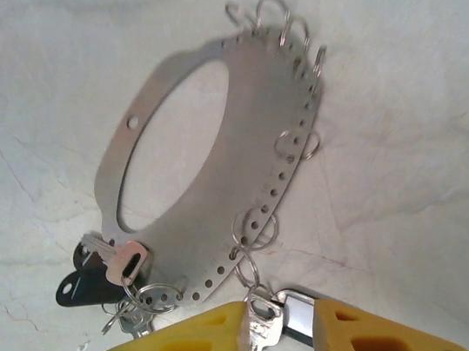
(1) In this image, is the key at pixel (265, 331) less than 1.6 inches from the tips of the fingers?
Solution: no
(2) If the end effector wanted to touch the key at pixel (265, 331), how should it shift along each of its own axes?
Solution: 0.2 inches left, 2.4 inches down, 2.0 inches forward
